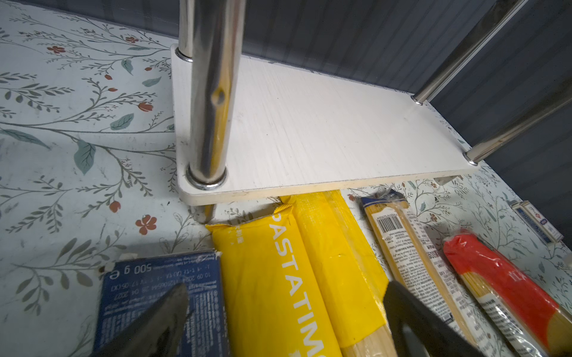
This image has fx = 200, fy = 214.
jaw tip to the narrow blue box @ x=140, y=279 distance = 102 mm
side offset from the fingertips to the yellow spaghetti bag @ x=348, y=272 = 61 mm right
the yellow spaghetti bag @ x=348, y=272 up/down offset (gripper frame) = 77 mm down
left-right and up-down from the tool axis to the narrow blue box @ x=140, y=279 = 95 mm left and 26 mm down
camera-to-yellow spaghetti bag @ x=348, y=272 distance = 195 mm
